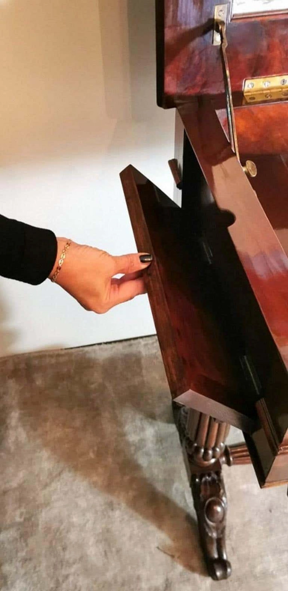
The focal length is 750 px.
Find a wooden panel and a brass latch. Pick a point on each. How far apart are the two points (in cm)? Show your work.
Wooden panel: at (186, 308), depth ≈ 85.3 cm
Brass latch: at (228, 88), depth ≈ 84.9 cm
Offset in the image plane ≈ 25.5 cm
Depth offset = 85.3 − 84.9 = 0.4 cm
Total distance = √(offset in the image plane² + depth offset²) = √(25.5² + 0.4²) = 25.5 cm
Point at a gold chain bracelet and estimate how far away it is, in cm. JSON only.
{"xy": [61, 260], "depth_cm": 94.1}
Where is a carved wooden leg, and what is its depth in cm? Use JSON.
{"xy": [207, 482], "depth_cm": 126.4}
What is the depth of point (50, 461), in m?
1.411
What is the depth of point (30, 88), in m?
1.051
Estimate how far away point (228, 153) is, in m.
0.834
